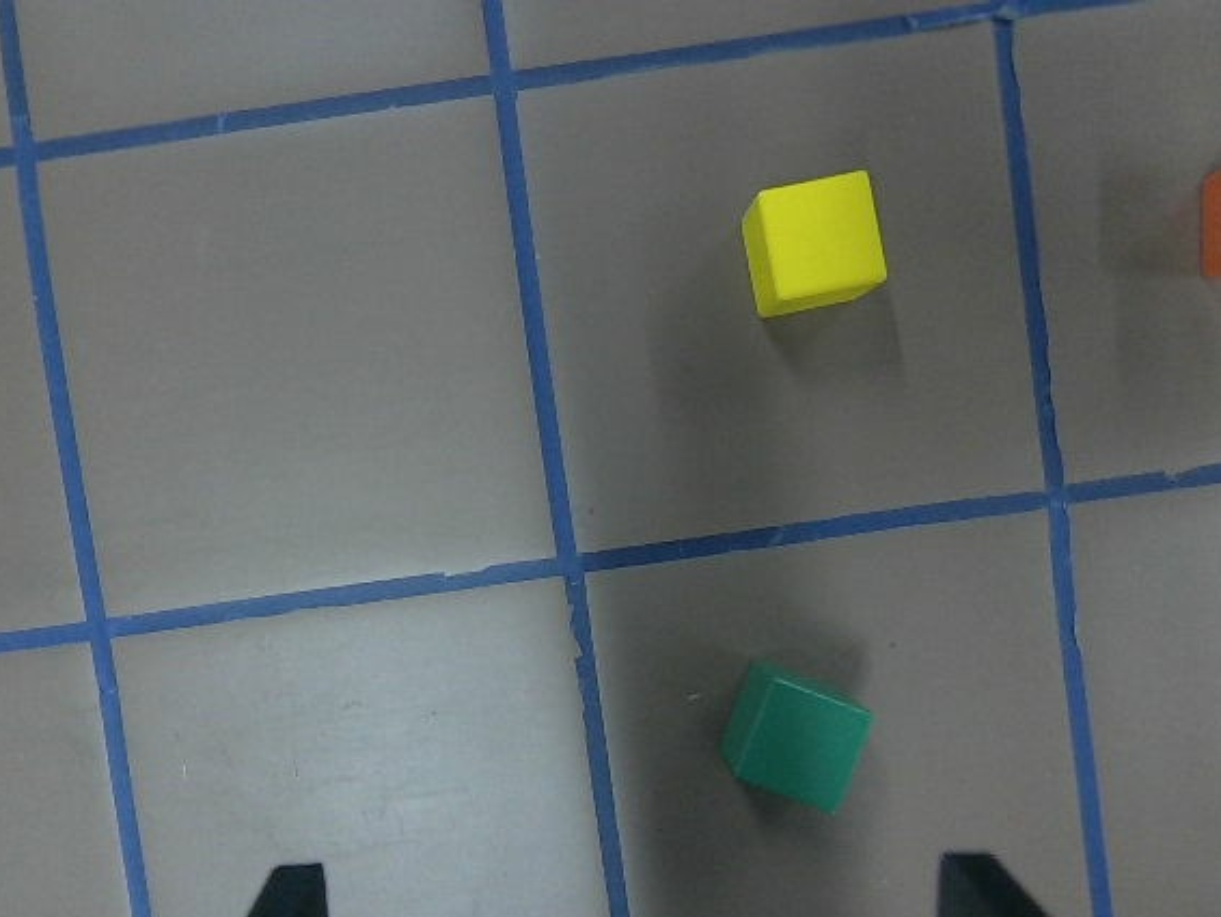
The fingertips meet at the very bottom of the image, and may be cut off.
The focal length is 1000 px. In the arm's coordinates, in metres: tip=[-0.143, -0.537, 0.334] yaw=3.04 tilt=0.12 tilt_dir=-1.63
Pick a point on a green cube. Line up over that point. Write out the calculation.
Green cube: pixel (792, 738)
Spot straight below the gripper: (583, 643)
Offset right in the picture: about 0.091 m
Offset up in the picture: about -0.038 m
Picture right, in the arm's axes = (cos(yaw), sin(yaw)) = (cos(3.04), sin(3.04)) = (-0.995, 0.101)
Picture up, in the arm's axes = (-sin(yaw), cos(yaw)) = (-0.101, -0.995)
Move = offset right * picture right + offset up * picture up = 0.091 * (-0.995, 0.101) + (-0.038) * (-0.101, -0.995) = (-0.087, 0.047) m
Goal = tip + move = (-0.143, -0.537) + (-0.087, 0.047) = (-0.230, -0.490) m
Length of the move = sqrt((-0.087)^2 + 0.047^2) = 0.099 m
Lined up before moving (within 0.02 m)? 0.099 >= 0.02, so no
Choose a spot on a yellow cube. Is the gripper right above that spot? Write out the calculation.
Yellow cube: pixel (812, 236)
Spot straight below the gripper: (583, 643)
Offset right in the picture: about 0.103 m
Offset up in the picture: about 0.183 m
Picture right, in the arm's axes = (cos(yaw), sin(yaw)) = (cos(3.04), sin(3.04)) = (-0.995, 0.101)
Picture up, in the arm's axes = (-sin(yaw), cos(yaw)) = (-0.101, -0.995)
Move = offset right * picture right + offset up * picture up = 0.103 * (-0.995, 0.101) + 0.183 * (-0.101, -0.995) = (-0.121, -0.172) m
Goal = tip + move = (-0.143, -0.537) + (-0.121, -0.172) = (-0.264, -0.709) m
Length of the move = sqrt((-0.121)^2 + (-0.172)^2) = 0.210 m
Lined up (within 0.02 m)? 0.210 >= 0.02, so no
